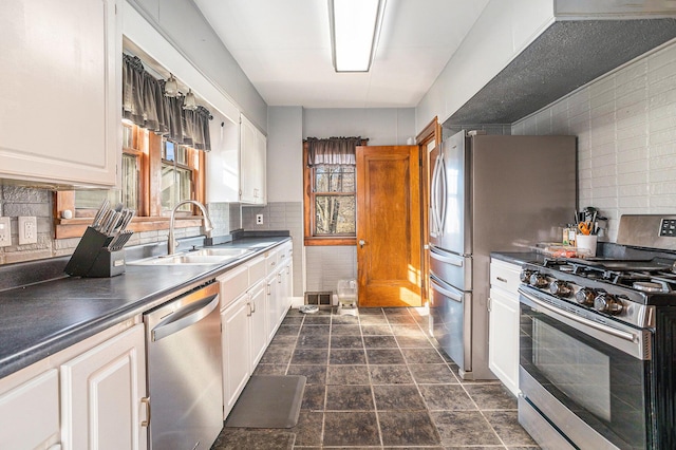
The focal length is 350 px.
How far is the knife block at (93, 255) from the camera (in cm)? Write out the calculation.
Edge pixels: (64, 269), (124, 269)
True size: about 26.8 cm
Apparent size = 124 - 64 = 60 px
Distance from the camera = focal length * true size / apparent size = 350 * 26.8 / 60 = 156.3 cm
